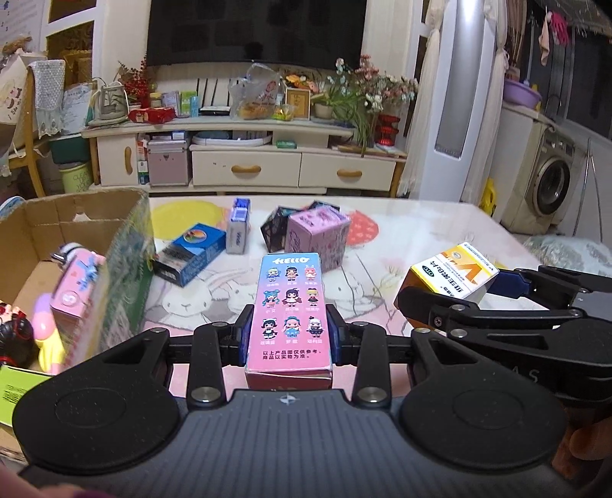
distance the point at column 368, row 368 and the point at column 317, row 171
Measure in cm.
130.7 cm or so.

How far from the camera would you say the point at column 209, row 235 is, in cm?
It's 32.4 cm away.

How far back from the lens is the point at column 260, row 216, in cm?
That's 41.5 cm.

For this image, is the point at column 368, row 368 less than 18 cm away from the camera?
Yes

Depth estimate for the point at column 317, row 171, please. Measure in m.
1.320 m from the camera.

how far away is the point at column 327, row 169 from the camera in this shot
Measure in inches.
I'd estimate 52.0 in.

